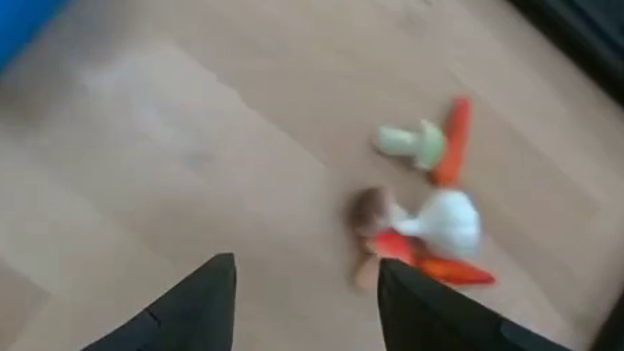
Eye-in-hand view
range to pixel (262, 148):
24 centimeters
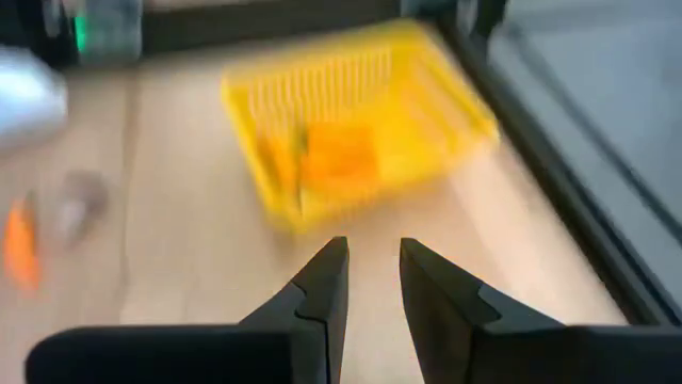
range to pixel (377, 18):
34 centimeters
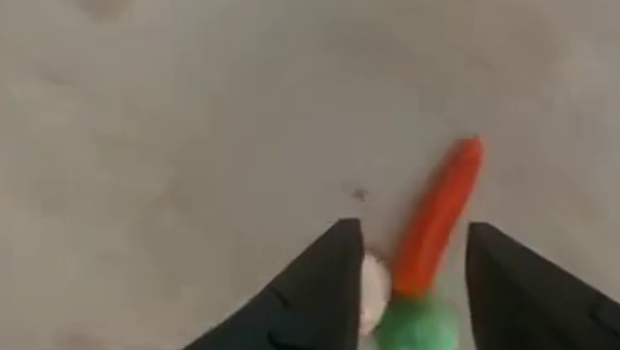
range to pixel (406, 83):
16 centimeters
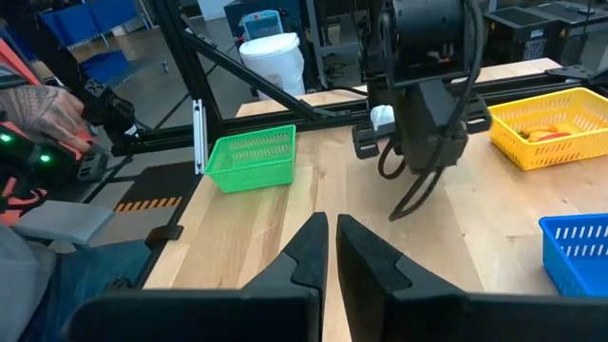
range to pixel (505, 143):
45 centimeters
